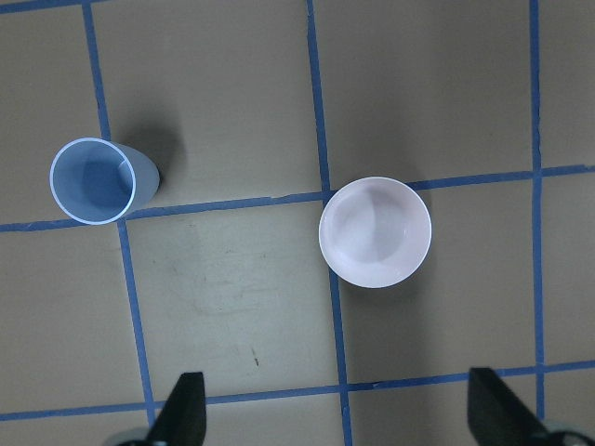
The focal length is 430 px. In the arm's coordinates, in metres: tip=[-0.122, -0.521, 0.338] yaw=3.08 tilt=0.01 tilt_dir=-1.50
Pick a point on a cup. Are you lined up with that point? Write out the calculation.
Cup: pixel (102, 180)
Going straight down, the gripper lands at: (313, 244)
Gap right in the image ≈ -0.229 m
Gap up in the image ≈ 0.080 m
Image right, in the arm's axes = (cos(yaw), sin(yaw)) = (cos(3.08), sin(3.08)) = (-0.998, 0.062)
Image up, in the arm's axes = (-sin(yaw), cos(yaw)) = (-0.062, -0.998)
Move = gap right × image right + gap up × image up = -0.229 × (-0.998, 0.062) + 0.080 × (-0.062, -0.998) = (0.224, -0.094) m
New position = tip + move = (-0.122, -0.521) + (0.224, -0.094) = (0.102, -0.615) m
Length of the move = √(0.224² + (-0.094)²) = 0.243 m
Lined up (within 0.02 m)? 0.243 ≥ 0.02, so no
